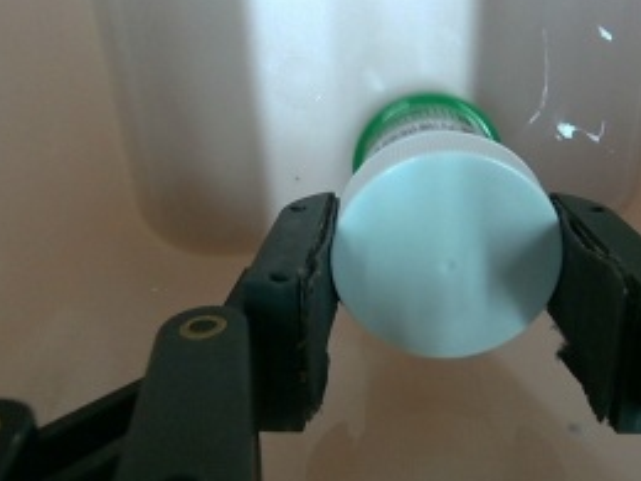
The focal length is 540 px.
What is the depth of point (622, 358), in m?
0.072
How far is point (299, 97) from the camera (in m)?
0.139
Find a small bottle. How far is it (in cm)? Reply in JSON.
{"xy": [445, 233], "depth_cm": 8.7}
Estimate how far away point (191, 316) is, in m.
0.071
